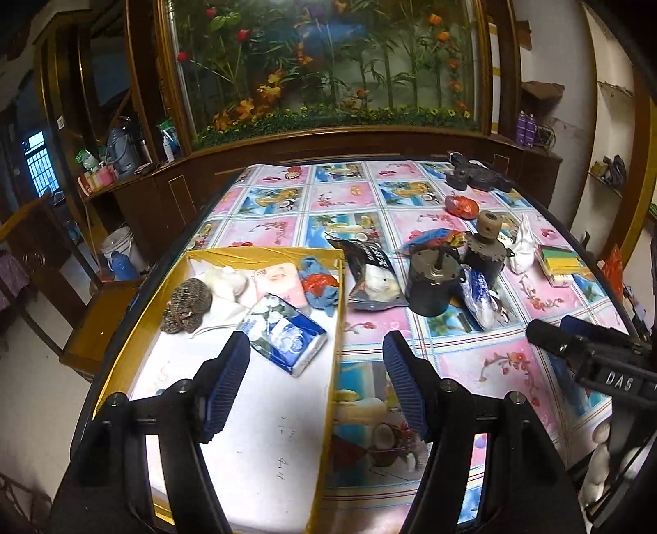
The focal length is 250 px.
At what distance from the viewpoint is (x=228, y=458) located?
163 mm

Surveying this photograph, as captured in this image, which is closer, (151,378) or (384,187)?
(151,378)

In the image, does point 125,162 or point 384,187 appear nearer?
point 384,187

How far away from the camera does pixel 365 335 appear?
25.3 centimetres

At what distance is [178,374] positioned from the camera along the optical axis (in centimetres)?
22.8

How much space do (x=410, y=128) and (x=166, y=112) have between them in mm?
1461

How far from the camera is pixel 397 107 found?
44.37 inches

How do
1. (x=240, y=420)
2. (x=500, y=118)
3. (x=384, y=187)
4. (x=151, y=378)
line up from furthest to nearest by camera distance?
(x=500, y=118)
(x=384, y=187)
(x=151, y=378)
(x=240, y=420)

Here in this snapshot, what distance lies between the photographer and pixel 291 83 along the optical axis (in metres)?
1.06

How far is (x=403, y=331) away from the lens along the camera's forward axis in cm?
24.9

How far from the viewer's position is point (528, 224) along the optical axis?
0.30m

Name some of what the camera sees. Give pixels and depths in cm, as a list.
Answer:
- black bag (374, 275): 25.9 cm
- blue cloth (325, 294): 25.8 cm
- brown knitted ball (187, 304): 25.1 cm
- pink tissue pack (279, 281): 28.7 cm
- blue-white tissue pack (288, 333): 22.3 cm
- wooden chair (103, 321): 64.5 cm

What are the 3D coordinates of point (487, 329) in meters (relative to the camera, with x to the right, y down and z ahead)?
(0.181, 0.063, 0.218)

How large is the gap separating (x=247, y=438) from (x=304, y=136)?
1306mm

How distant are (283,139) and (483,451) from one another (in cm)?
138.4

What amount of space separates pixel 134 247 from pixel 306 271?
5.766ft

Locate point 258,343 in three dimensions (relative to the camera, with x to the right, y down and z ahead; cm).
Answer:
(-5.2, 6.8, 22.2)

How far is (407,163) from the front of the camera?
24.71 inches
